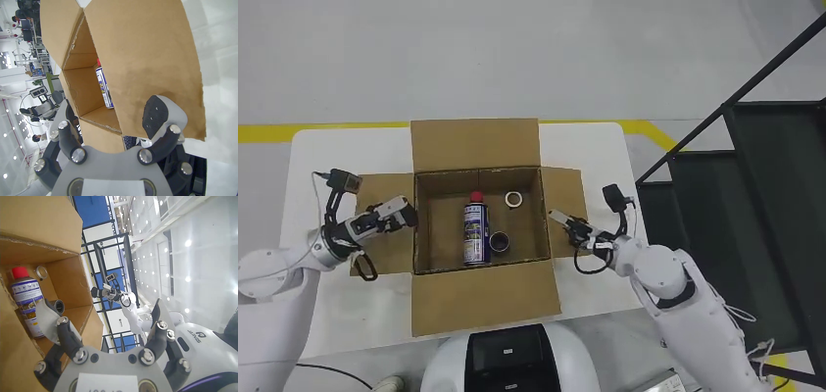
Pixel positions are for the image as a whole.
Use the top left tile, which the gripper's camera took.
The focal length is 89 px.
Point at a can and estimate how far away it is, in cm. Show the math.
Location: (104, 87)
Opposite edges: (98, 68), (110, 108)
Size in the image = sqrt((110 - 98)^2 + (108 - 68)^2) = 42 px
Physical size: about 16.0 cm
Depth = focal length * physical size / size in the image = 89 * 16.0 / 42 = 33.9 cm
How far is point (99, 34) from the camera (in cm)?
13.7
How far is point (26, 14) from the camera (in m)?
2.585
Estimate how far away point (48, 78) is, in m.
1.521
